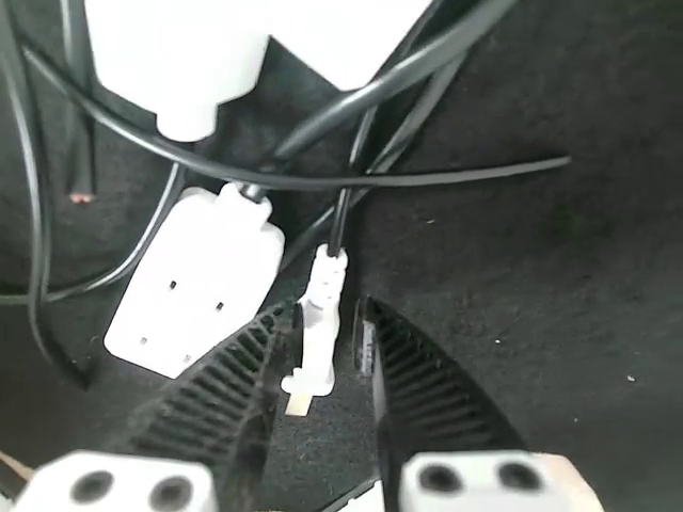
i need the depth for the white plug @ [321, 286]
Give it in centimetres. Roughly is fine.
It's about 12 cm away.
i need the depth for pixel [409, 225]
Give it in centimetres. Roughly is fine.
It's about 13 cm away.
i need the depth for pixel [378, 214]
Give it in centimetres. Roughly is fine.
It's about 12 cm away.
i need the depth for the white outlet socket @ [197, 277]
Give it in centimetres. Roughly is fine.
It's about 12 cm away.
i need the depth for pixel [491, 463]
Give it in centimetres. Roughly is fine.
It's about 8 cm away.
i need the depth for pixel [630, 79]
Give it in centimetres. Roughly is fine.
It's about 11 cm away.
